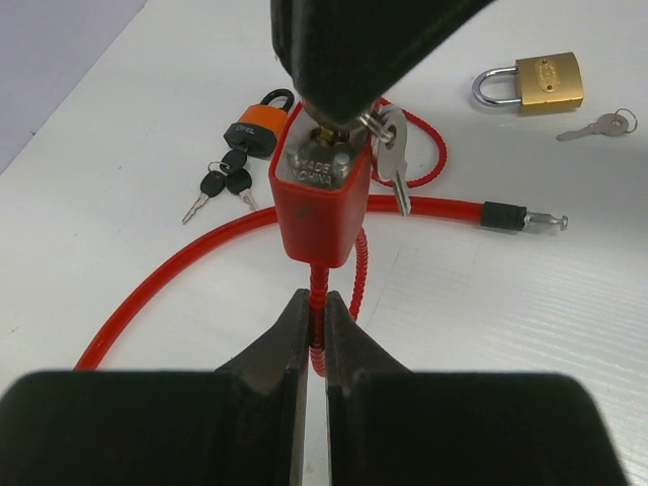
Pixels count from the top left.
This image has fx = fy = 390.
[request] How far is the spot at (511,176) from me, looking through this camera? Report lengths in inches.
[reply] 10.7 inches
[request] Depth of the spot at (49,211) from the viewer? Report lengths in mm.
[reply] 390 millimetres
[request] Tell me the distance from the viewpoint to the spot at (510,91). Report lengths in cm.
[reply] 30.2 centimetres
